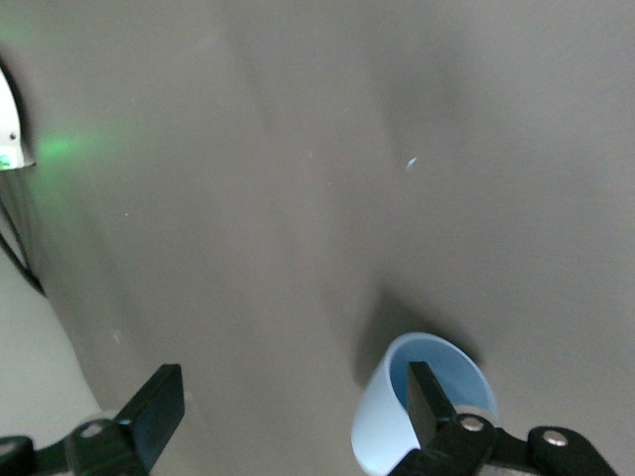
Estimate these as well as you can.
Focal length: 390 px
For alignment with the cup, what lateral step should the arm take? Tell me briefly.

It's 47 millimetres right.

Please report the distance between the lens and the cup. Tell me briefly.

About 227 millimetres from the camera.

